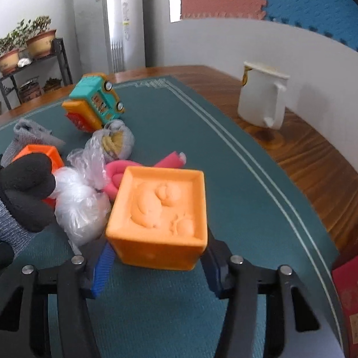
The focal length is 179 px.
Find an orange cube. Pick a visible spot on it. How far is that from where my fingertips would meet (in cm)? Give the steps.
Where the fingertips would meet: pixel (158, 229), depth: about 12.9 cm
Orange cube: pixel (161, 214), depth: about 9.9 cm
Forward = object depth - fingertip depth = 9.9 - 12.9 = -3.0 cm
Right of the fingertips: about 0.1 cm
Down from the fingertips: about -1.8 cm
Straight-line distance = sqrt(forward^2 + right^2 + down^2) = sqrt((-3.0)^2 + 0.1^2 + (-1.8)^2) = 3.5 cm
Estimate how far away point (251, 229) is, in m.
0.138
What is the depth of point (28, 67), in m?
1.015
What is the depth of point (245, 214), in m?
0.149
